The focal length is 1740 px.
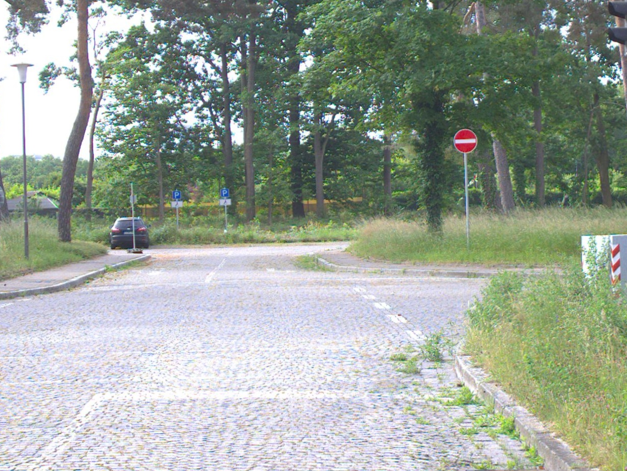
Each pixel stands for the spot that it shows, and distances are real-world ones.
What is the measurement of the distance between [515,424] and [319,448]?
2.00m

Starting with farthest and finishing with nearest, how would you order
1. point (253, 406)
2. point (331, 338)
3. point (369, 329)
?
point (369, 329), point (331, 338), point (253, 406)

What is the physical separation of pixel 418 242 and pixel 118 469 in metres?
37.9

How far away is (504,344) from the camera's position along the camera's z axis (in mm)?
15518

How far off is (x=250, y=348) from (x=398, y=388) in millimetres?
3896

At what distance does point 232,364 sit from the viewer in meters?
16.9

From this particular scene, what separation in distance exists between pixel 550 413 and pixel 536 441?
71cm

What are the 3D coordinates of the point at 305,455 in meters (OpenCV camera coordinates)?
(-0.05, 1.34, 10.69)

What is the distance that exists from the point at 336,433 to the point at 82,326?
11.4m

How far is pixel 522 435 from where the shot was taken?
11926mm

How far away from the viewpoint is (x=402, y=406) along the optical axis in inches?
530

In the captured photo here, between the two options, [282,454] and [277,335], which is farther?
[277,335]

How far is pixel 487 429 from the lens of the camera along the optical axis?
12.3 metres

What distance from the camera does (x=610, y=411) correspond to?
439 inches

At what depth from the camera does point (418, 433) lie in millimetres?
11743

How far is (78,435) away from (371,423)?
83.5 inches

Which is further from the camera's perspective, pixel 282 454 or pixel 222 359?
pixel 222 359

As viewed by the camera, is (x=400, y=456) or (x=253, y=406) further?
(x=253, y=406)

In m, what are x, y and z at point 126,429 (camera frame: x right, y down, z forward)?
(-1.27, 1.31, 11.82)

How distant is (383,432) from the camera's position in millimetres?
11772

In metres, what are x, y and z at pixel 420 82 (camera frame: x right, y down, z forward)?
(2.75, -3.89, 44.72)

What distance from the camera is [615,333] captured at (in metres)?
13.5

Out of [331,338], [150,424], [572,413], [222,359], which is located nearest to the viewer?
[572,413]
